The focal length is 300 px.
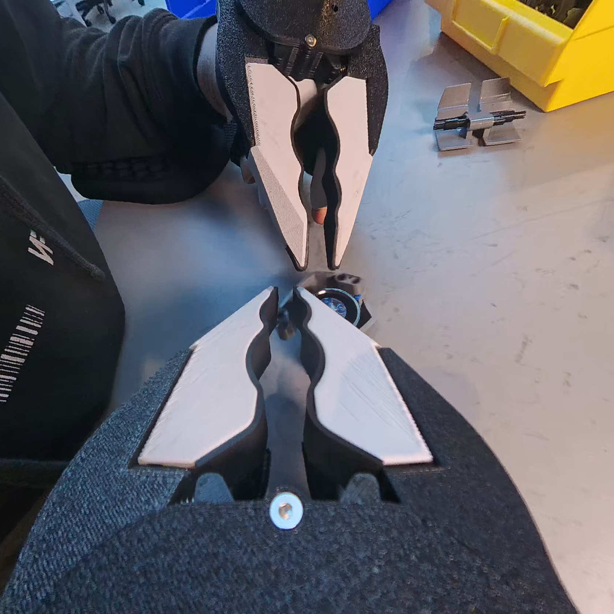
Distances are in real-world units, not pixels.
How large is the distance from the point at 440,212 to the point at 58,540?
246 mm

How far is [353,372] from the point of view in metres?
0.086

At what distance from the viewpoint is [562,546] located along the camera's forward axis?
0.121 m

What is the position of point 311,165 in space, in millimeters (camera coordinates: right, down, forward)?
(2, -95, 205)

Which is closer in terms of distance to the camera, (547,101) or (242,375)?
(242,375)

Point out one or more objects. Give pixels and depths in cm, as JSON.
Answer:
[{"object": "dark rod", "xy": [457, 123], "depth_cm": 24.7}]

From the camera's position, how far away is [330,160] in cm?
16.9

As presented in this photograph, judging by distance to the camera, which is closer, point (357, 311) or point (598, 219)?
point (357, 311)

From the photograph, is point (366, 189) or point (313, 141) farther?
point (366, 189)

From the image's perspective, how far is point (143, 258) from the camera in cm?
24.9

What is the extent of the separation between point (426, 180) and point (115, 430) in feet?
0.833

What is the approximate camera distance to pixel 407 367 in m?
0.089

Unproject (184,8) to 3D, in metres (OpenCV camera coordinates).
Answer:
(-0.153, -0.368, 0.373)

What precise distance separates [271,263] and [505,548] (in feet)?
0.642

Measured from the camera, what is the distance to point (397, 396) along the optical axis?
79 mm

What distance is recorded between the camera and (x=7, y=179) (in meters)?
0.167

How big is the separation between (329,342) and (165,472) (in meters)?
0.059

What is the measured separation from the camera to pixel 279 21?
148mm
